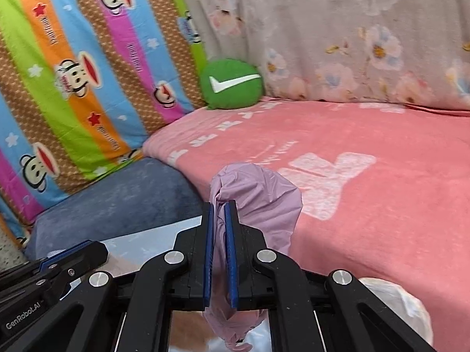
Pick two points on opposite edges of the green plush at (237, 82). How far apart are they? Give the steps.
True size ≈ 35.3 cm
Endpoints: (200, 87), (262, 80)
Apparent size = √((262 − 200)² + (87 − 80)²) = 62 px
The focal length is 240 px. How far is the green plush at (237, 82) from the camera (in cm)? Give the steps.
Depth = focal length × true size ÷ apparent size = 240 × 35.3 ÷ 62 = 136.6 cm
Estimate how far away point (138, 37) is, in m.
1.06
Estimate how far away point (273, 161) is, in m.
0.71
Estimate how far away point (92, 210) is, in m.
0.86
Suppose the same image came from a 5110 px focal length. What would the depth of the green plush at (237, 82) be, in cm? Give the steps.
Depth = focal length × true size ÷ apparent size = 5110 × 35.3 ÷ 62 = 2909.4 cm
